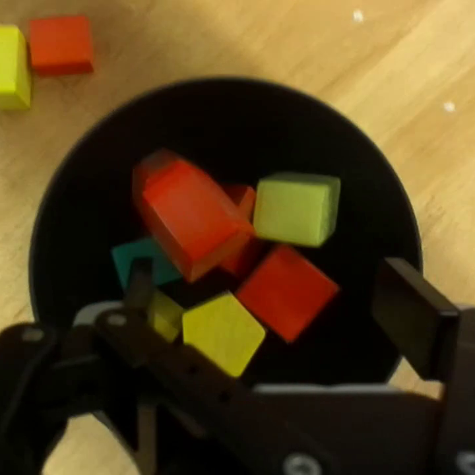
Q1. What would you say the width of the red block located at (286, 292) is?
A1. 37 mm.

